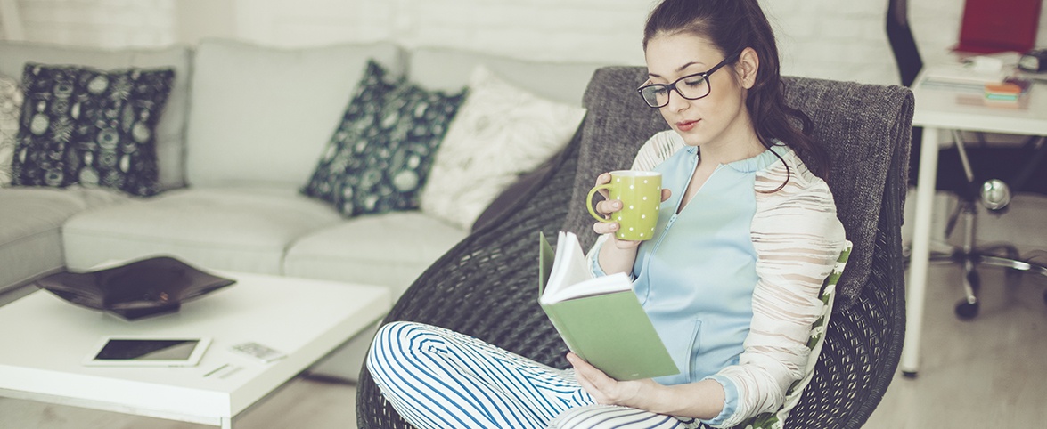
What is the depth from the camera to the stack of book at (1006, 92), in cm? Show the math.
Edges: (983, 87), (1029, 87)
Actual span parallel to the image plane ≈ 11.9 cm
Span in pixels = 1029 - 983 = 46 px
Focal length ≈ 890 px
Depth = focal length × actual span / span in pixels = 890 × 11.9 / 46 = 230.2 cm
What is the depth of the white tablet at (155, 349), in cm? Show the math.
Edges: (94, 351), (206, 351)
Actual span parallel to the image plane ≈ 21.1 cm
Span in pixels = 206 - 94 = 112 px
Depth = focal length × actual span / span in pixels = 890 × 21.1 / 112 = 167.7 cm
